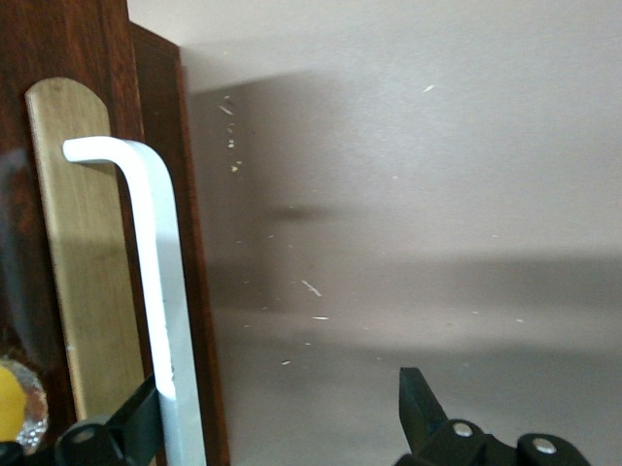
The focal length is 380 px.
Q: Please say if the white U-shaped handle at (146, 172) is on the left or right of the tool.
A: left
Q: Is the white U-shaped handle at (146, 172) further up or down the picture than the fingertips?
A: up
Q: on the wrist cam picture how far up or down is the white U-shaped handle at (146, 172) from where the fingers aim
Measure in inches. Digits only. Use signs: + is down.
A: -3.4
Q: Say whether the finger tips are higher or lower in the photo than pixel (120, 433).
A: higher
